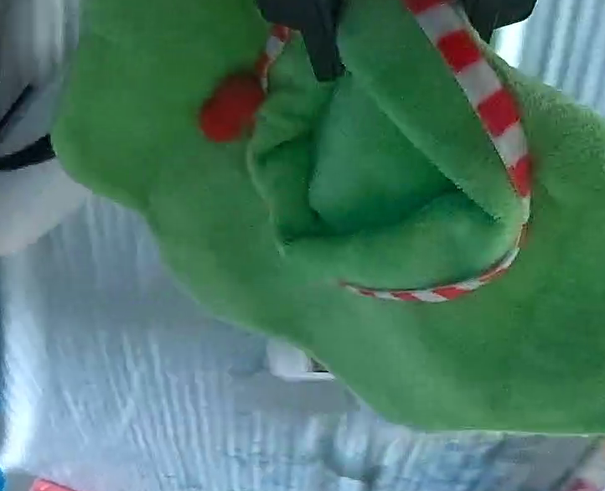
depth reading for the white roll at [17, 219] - 18.8 centimeters
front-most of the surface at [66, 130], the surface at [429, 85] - the surface at [429, 85]
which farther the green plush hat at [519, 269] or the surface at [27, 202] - the surface at [27, 202]
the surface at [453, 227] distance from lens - 10.3 centimeters
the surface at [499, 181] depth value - 9.0 centimeters
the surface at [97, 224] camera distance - 22.2 centimeters
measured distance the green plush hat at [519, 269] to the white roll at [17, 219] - 18.5 centimeters
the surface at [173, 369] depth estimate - 27.3 centimeters
